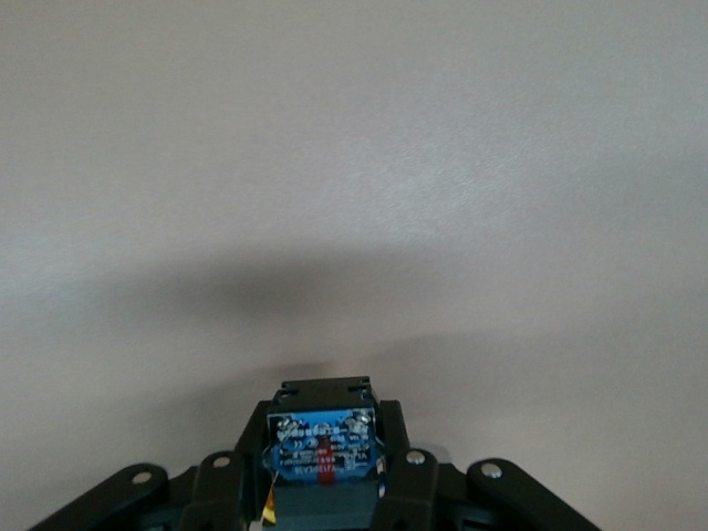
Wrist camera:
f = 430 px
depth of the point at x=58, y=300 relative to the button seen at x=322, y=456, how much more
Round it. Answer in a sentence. The gap is 0.06 m.
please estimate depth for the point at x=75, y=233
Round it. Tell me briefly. About 0.19 m from the camera.
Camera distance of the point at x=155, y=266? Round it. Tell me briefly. Depth: 0.19 m.
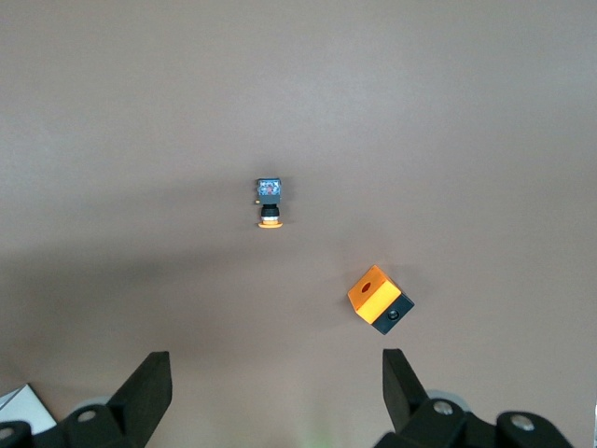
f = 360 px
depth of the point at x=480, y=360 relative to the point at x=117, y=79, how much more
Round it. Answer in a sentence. The gap is 0.16 m.
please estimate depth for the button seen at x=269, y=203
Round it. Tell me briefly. About 0.57 m from the camera.
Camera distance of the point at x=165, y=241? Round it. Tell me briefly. Depth: 0.59 m.
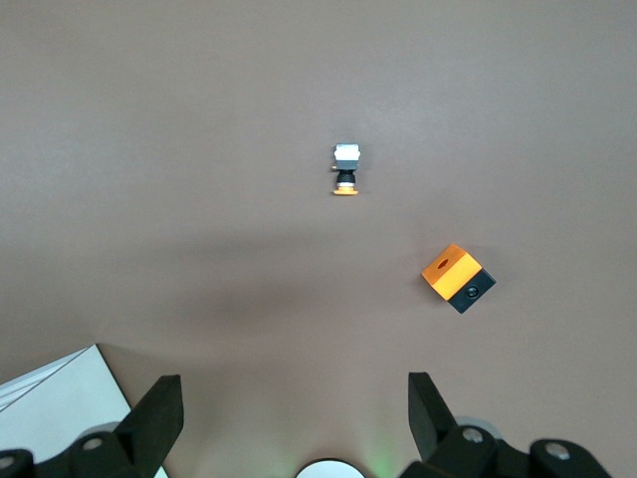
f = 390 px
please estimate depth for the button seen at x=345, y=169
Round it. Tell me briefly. About 0.59 m from the camera.
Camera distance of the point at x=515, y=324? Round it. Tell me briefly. Depth: 0.65 m.
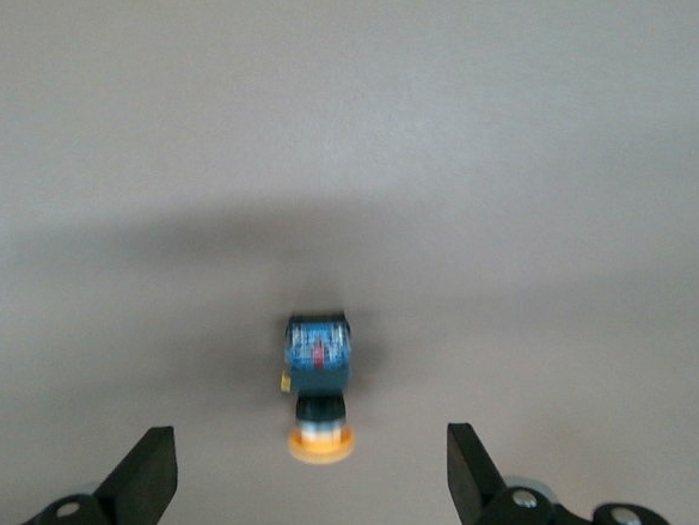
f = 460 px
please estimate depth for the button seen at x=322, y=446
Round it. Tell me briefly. About 0.26 m from the camera.
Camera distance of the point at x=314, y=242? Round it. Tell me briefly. Depth: 0.27 m.
